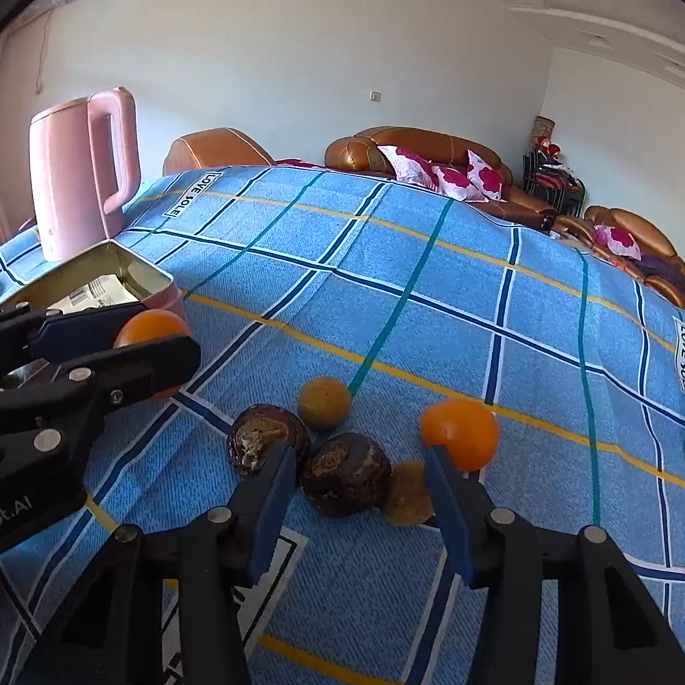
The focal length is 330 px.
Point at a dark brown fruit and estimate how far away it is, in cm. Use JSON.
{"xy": [346, 477], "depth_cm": 11.6}
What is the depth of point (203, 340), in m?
0.198
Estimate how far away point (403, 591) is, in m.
0.107
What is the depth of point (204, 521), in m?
0.069
